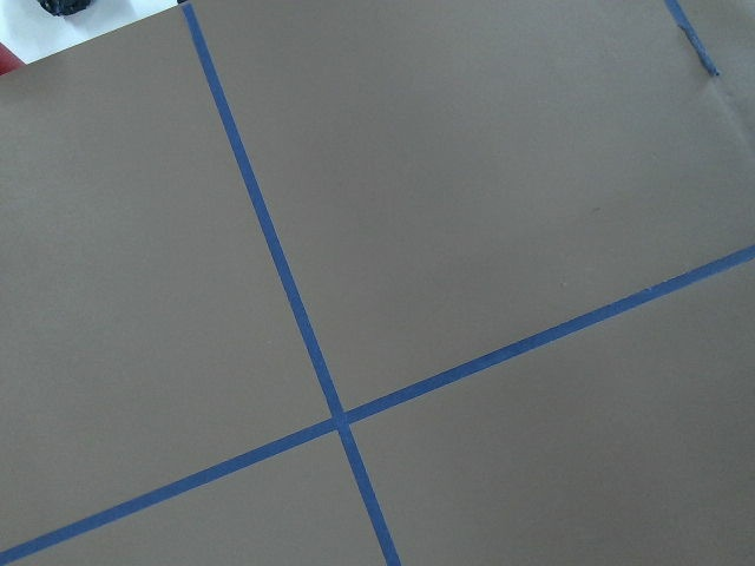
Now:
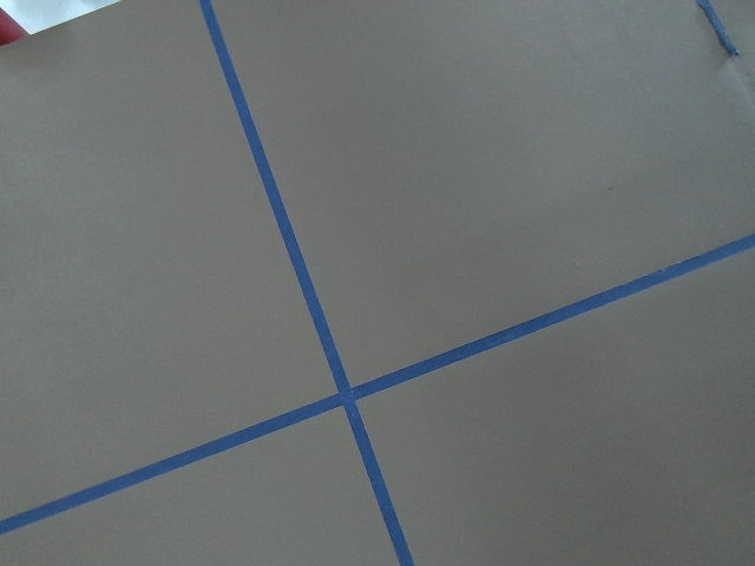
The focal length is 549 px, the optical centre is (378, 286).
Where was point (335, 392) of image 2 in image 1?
[329, 416]
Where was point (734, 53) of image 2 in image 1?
[715, 73]
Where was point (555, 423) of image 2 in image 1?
[547, 443]
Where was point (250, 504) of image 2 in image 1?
[247, 530]
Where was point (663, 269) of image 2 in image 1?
[651, 287]
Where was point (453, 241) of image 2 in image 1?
[443, 263]
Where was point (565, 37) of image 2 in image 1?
[549, 60]
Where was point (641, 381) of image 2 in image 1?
[631, 399]
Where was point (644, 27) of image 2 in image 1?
[626, 49]
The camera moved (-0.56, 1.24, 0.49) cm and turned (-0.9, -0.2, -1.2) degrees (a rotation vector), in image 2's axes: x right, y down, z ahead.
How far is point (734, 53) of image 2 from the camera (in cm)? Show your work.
Same point in image 1: (715, 73)
Lens distortion: small
Corrected for the turn = (715, 73) rotated by (0.9, 0.2, 1.2) degrees = (724, 70)
Disparity in y = 70 - 53 = 17 px
Pixels from centre = 70 - 286 = -216 px
Depth = (focal length * move down - pixels from centre * move ahead) / disparity = (549 * 1.24 - (-216) * 0.49) / 17 = (680.76 - (-105.84)) / 17 = 786.6 / 17 = 46.3 cm
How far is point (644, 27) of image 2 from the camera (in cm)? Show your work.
Same point in image 1: (626, 49)
Lens distortion: small
Corrected for the turn = (626, 49) rotated by (0.9, 0.2, 1.2) degrees = (635, 44)
Disparity in y = 44 - 27 = 17 px
Pixels from centre = 44 - 286 = -242 px
Depth = (focal length * move down - pixels from centre * move ahead) / disparity = (549 * 1.24 - (-242) * 0.49) / 17 = (680.76 - (-118.58)) / 17 = 799.34 / 17 = 47.0 cm
